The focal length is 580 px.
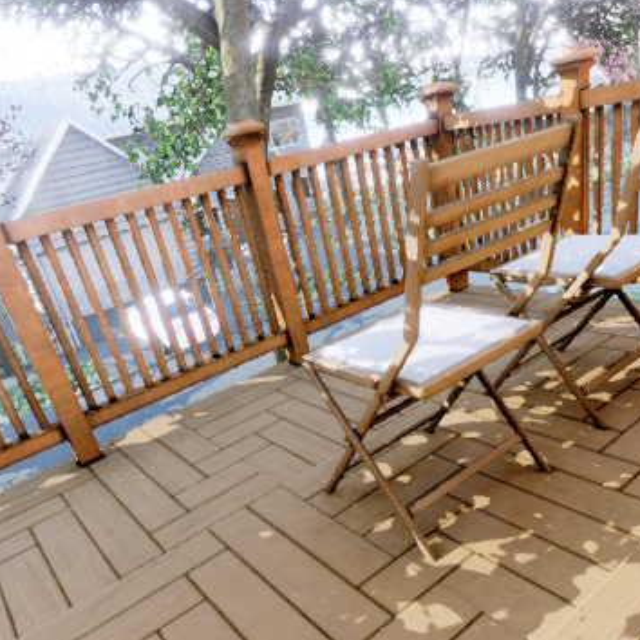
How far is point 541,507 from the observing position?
1502 mm

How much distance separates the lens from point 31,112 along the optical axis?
29226mm

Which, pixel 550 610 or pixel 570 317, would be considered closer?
pixel 550 610

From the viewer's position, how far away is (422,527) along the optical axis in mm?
1529

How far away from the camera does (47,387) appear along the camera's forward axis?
7.40 ft

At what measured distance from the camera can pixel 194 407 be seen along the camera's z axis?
8.87ft

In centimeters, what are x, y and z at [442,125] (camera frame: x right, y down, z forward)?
(66, -100, 330)

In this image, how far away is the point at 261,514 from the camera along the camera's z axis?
5.76 ft

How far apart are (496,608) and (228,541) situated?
0.81 metres

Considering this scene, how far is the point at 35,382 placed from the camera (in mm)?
17289

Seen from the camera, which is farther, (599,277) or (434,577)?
(599,277)

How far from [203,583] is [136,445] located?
1.06 metres

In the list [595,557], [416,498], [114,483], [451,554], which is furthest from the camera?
[114,483]

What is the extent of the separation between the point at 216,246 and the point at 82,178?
2046 centimetres

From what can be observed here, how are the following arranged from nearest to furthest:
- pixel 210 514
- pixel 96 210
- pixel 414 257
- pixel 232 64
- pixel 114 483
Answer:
pixel 414 257
pixel 210 514
pixel 114 483
pixel 96 210
pixel 232 64

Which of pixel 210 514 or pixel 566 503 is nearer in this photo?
pixel 566 503

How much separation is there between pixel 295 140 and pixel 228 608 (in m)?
35.4

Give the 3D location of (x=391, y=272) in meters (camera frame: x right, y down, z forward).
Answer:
(0.40, -0.24, 3.25)

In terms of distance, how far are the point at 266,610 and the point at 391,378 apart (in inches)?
26.0

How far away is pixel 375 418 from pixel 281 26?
8034mm

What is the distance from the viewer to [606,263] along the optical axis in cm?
177

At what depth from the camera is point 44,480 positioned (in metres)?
2.31

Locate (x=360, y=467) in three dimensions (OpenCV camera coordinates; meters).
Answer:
(0.14, 0.50, 1.90)
